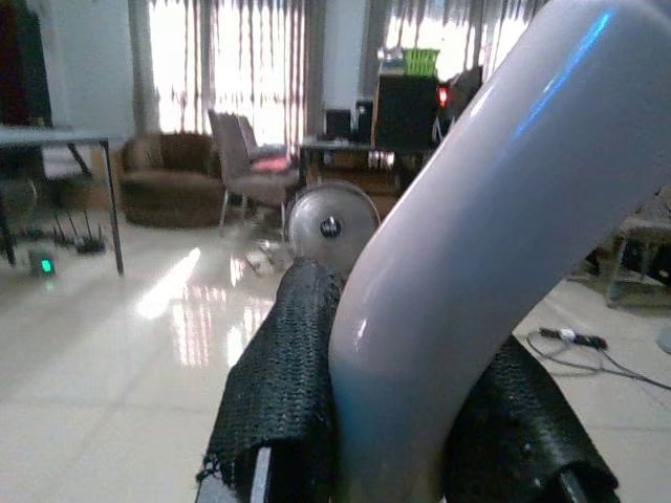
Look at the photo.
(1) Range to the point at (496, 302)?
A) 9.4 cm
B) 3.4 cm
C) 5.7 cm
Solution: C
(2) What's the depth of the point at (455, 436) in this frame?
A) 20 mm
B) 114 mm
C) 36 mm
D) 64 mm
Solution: D
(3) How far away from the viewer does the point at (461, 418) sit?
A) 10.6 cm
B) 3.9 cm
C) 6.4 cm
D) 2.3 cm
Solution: C
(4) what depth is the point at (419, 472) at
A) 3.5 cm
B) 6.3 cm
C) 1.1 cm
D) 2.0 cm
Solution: B
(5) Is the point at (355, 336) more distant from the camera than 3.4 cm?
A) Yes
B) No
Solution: A
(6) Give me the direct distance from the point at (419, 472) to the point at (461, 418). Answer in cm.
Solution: 1.0 cm
